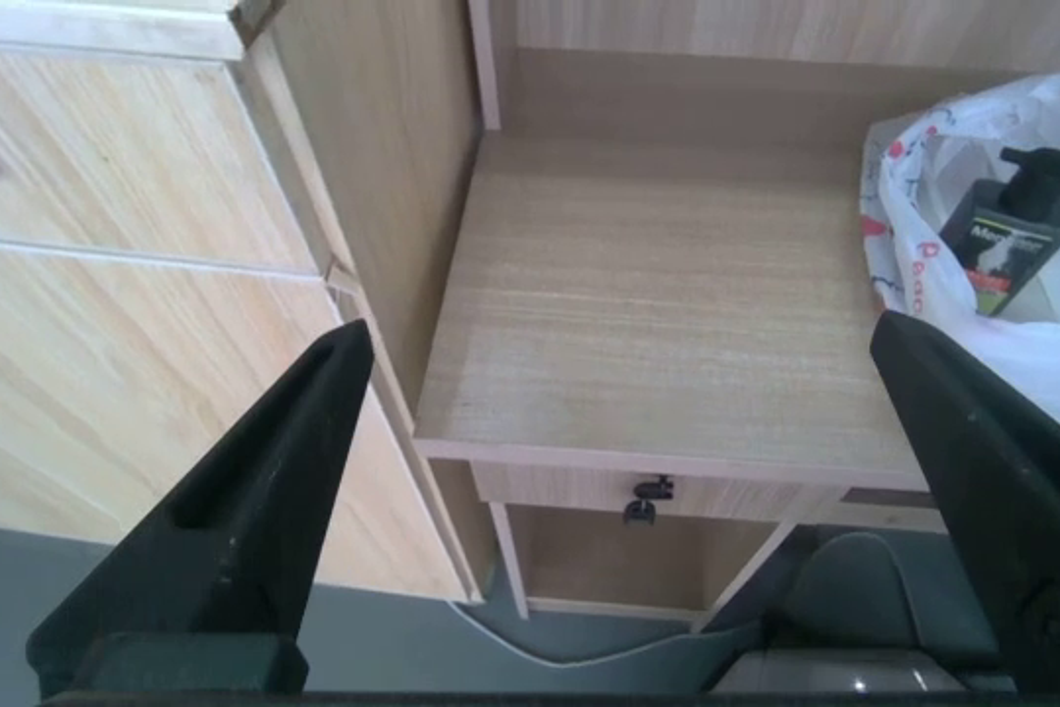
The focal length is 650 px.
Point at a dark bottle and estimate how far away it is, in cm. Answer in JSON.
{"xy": [1002, 234], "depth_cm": 43.8}
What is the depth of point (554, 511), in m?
1.04
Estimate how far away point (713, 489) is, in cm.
51.3
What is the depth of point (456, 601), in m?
1.07
